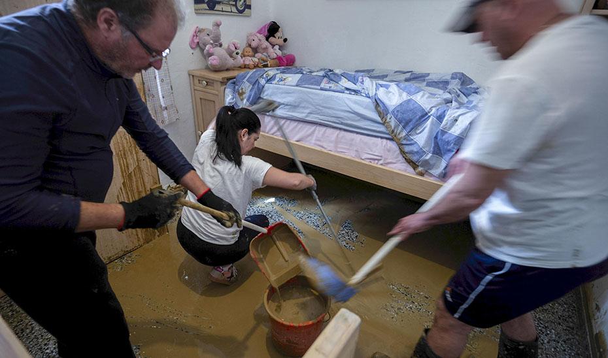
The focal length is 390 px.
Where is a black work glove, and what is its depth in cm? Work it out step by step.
Position in the image: (150, 210)
Edges: (118, 228), (182, 195)
Size in pixels = √((182 − 118)² + (228 − 195)²) = 72 px
Physical size ≈ 21.9 cm
Distance from the camera = focal length × physical size ÷ size in pixels = 390 × 21.9 ÷ 72 = 118.6 cm
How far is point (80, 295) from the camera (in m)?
1.221
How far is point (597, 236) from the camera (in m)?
1.078
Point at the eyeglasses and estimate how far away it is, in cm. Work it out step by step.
Position in the image: (149, 48)
Edges: (124, 26), (163, 58)
Size in pixels = √((163 − 124)² + (58 − 26)²) = 50 px
Physical size ≈ 14.5 cm
Distance from the camera = focal length × physical size ÷ size in pixels = 390 × 14.5 ÷ 50 = 113.1 cm
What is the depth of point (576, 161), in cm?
99.5
